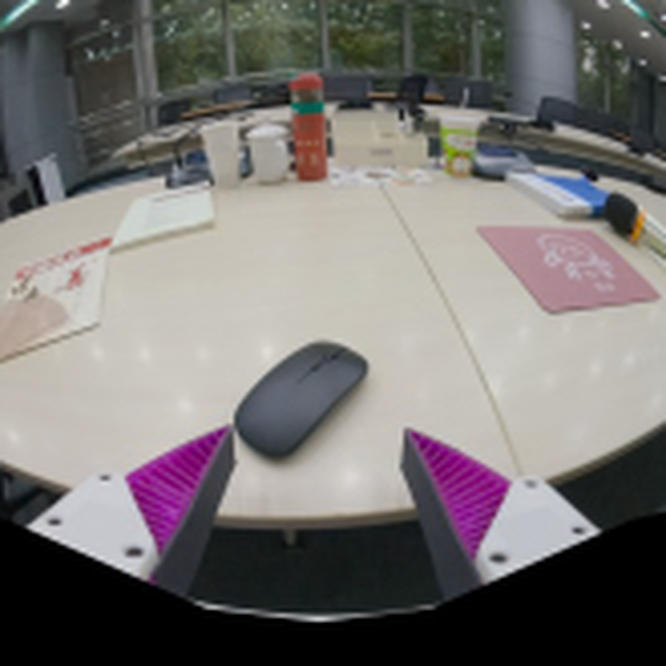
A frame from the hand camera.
Input: For this image, determine the depth of the surface at x=490, y=268. Reply in plain English.
Output: That's 401 mm.
Input: How far does the camera sit from the surface at x=26, y=312? Reply in plain English.
Output: Roughly 352 mm from the viewpoint.
Input: The surface at x=478, y=425 and the surface at x=155, y=115: which of them is farther from the lens? Reply in plain English.
Output: The more distant is the surface at x=155, y=115.
